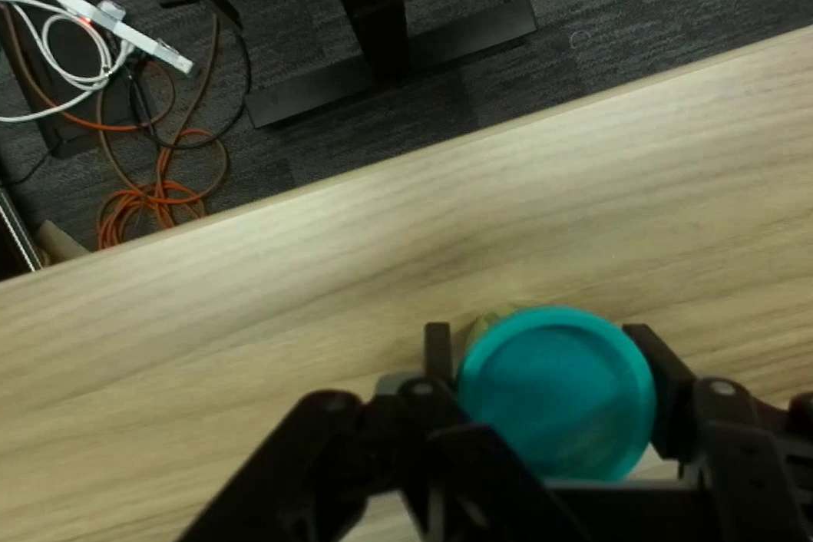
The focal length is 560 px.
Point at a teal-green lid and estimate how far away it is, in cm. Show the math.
Pixel: (553, 381)
Endpoints: (493, 326), (640, 457)
Size in pixels = √((640 − 493)² + (457 − 326)²) = 197 px
Actual size ≈ 5.0 cm
Depth = focal length × actual size / size in pixels = 560 × 5.0 / 197 = 14.2 cm
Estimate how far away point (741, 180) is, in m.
0.187
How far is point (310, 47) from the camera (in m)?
1.206
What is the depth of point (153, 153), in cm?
123.5
